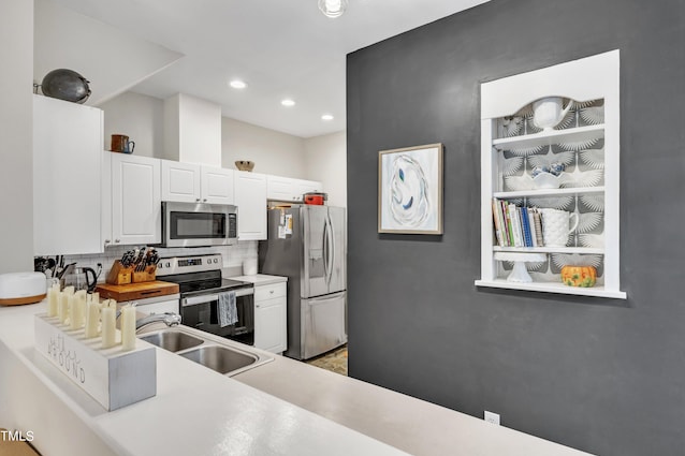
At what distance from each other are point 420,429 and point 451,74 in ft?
6.37

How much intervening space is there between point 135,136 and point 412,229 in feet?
8.97

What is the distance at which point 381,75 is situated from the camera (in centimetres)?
259

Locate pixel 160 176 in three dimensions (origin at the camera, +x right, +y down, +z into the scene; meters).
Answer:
(-1.56, -0.44, 3.28)

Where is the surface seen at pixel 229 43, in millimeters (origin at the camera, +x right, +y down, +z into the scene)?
(-775, -1265, 2615)

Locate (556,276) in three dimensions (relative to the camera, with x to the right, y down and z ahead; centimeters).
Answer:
(114, 26, 203)

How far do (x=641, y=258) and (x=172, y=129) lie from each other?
3.68 metres

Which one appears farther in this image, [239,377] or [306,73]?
[306,73]

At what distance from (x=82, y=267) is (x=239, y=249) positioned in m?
1.57

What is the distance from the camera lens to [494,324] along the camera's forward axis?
2.12m

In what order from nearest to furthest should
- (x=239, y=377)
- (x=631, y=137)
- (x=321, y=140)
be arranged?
(x=239, y=377), (x=631, y=137), (x=321, y=140)

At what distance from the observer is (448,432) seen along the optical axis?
1107 millimetres

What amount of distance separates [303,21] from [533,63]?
52.9 inches

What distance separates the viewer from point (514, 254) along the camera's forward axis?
204 centimetres

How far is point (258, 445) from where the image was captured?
25.0 inches

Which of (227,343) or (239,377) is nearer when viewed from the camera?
(239,377)

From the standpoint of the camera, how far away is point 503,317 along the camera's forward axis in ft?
6.86

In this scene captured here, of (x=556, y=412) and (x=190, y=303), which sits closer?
(x=556, y=412)

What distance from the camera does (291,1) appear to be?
213 cm

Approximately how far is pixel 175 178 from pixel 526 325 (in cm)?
297

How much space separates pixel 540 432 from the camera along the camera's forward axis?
77.0 inches

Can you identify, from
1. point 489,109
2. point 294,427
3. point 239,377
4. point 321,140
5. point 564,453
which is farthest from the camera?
point 321,140

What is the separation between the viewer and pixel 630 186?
1739mm
